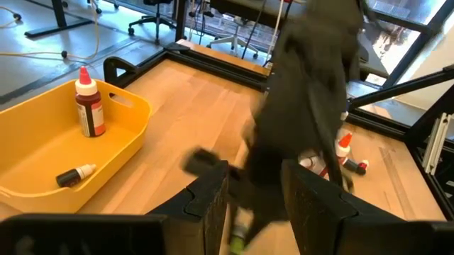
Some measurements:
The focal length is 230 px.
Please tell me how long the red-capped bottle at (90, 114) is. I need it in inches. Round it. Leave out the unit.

5

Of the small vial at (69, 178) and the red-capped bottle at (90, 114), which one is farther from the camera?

red-capped bottle

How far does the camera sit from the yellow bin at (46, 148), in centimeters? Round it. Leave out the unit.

34

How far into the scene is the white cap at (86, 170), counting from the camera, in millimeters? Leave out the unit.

324

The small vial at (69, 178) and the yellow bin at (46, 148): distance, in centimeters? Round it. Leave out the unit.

8

